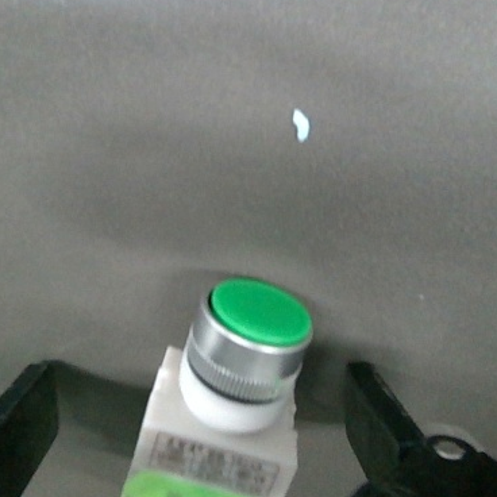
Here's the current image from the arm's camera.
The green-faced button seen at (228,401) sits 5.1 centimeters from the gripper's fingertips.
